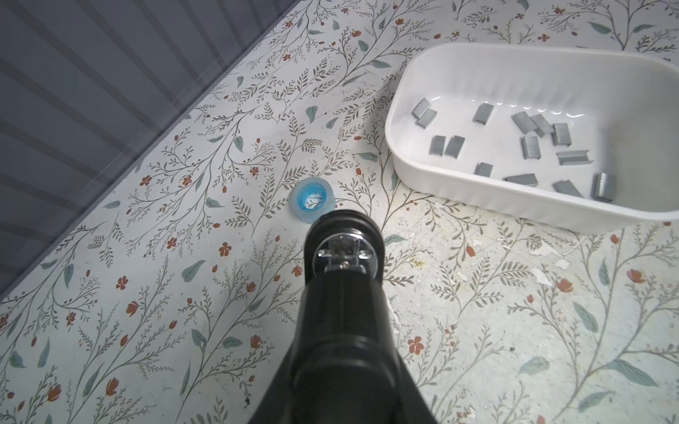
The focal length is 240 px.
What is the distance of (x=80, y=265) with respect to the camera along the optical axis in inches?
12.93

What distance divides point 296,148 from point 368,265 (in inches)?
10.63

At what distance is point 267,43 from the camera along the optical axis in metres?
0.45

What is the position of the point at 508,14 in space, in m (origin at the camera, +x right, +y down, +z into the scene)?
(0.257, -0.283, 0.364)

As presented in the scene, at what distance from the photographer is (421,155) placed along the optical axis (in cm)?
29.2

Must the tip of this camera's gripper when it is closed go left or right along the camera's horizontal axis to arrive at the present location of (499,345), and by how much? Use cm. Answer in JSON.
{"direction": "right", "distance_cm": 14.0}

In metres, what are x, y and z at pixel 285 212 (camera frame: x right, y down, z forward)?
(-0.069, 0.000, 0.301)

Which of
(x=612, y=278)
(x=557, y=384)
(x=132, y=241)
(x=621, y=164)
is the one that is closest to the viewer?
(x=557, y=384)

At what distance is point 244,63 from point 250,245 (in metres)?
0.34

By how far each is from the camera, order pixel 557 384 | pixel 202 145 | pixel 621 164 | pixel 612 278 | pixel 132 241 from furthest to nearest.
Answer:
1. pixel 202 145
2. pixel 132 241
3. pixel 621 164
4. pixel 612 278
5. pixel 557 384

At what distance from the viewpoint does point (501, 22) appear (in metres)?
0.36

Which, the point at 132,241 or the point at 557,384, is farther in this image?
the point at 132,241

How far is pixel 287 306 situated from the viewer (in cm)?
25.6

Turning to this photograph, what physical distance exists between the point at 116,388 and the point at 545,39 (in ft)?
2.18

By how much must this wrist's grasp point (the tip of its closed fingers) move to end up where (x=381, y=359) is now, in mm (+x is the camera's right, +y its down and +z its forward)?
(10, -19, -39)

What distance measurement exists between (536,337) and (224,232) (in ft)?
1.12

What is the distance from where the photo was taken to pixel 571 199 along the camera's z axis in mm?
183

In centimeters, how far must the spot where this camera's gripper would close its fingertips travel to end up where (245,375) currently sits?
19.9

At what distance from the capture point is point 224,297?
0.895 feet

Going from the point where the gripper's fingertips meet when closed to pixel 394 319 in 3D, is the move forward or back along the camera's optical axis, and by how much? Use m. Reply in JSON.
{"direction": "forward", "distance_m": 0.137}

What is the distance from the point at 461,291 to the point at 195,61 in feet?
1.76

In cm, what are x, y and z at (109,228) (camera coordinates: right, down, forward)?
(-33.5, 2.2, 34.5)

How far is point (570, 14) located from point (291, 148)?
43.8 cm

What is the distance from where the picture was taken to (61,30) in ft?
0.98

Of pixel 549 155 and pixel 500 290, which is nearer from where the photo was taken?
pixel 500 290

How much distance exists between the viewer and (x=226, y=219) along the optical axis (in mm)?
313

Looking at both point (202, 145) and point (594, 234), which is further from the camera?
point (202, 145)
